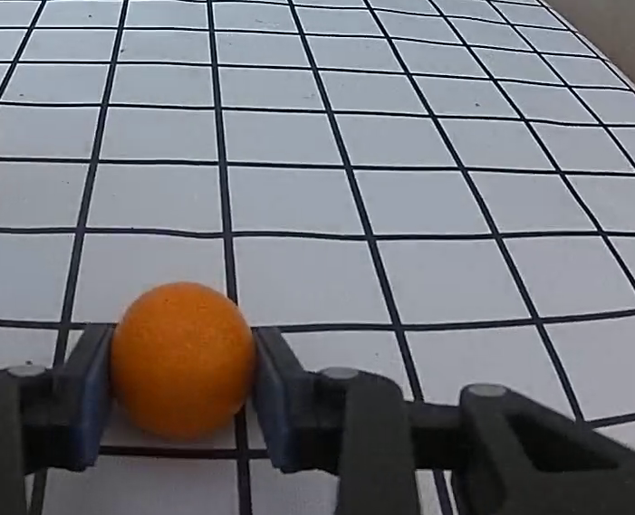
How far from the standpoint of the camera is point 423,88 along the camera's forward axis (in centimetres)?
31.6

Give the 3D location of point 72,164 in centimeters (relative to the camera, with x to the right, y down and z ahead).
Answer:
(-8.8, -3.3, 23.3)

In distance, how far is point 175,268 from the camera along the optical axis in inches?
7.99

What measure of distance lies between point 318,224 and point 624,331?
0.366 ft

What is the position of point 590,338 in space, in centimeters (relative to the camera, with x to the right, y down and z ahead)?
(8.9, 2.7, 20.5)

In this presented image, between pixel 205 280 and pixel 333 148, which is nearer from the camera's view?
pixel 205 280

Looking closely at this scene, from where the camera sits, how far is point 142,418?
0.436 feet

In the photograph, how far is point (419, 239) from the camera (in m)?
0.231

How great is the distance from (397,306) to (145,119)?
13.0 centimetres

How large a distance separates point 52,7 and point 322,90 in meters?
0.162

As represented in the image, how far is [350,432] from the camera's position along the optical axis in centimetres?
8.5

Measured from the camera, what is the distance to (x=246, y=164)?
24.9 centimetres

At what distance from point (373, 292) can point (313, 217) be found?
0.038m

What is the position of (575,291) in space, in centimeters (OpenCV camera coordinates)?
(8.9, 1.3, 22.1)

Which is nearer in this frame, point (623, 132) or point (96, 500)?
point (96, 500)

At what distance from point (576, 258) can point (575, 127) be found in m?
0.104

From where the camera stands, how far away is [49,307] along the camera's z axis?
182mm

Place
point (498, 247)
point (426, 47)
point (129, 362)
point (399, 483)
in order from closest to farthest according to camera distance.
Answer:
point (399, 483) < point (129, 362) < point (498, 247) < point (426, 47)

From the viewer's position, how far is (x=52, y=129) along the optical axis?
0.811 ft

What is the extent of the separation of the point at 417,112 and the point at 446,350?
0.450 ft

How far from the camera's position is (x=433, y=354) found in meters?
0.193

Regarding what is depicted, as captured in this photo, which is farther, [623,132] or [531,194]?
[623,132]

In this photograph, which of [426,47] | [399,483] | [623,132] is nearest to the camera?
[399,483]
